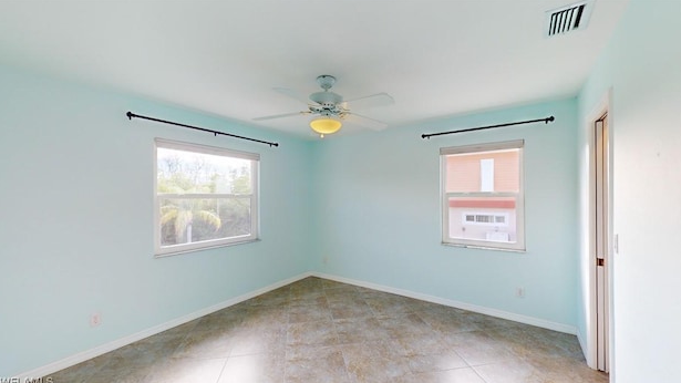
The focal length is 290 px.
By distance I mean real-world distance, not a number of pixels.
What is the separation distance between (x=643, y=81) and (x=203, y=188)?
391 cm

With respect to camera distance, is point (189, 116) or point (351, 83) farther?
point (189, 116)

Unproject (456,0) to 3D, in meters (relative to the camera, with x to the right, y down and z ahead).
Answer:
(0.59, -0.96, 1.44)

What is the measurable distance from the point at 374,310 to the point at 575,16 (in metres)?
3.31

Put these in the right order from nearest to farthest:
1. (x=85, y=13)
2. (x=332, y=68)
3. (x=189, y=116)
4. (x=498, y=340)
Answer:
(x=85, y=13) → (x=332, y=68) → (x=498, y=340) → (x=189, y=116)

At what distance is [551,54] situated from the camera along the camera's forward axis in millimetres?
2004

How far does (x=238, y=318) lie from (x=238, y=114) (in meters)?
2.44

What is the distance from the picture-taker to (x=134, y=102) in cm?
290

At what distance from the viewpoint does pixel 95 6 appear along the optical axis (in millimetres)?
1502

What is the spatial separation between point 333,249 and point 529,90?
350 cm

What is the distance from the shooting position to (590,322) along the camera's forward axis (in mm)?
2323

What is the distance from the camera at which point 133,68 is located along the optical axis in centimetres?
223

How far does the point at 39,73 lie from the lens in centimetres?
233

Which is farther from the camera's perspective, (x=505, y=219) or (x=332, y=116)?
(x=505, y=219)

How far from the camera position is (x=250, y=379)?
7.45 feet

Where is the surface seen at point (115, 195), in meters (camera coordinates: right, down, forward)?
(-2.16, 0.04, 2.78)

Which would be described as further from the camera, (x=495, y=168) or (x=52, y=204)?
(x=495, y=168)

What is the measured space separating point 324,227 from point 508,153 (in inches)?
118

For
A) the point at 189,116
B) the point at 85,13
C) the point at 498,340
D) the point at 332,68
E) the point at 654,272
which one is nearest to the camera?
the point at 654,272

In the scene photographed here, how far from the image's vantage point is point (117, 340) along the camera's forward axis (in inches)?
108

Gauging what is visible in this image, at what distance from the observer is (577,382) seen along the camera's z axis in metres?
2.15

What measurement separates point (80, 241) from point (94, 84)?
140cm

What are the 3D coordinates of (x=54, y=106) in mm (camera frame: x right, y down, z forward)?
(-2396, -711, 2428)
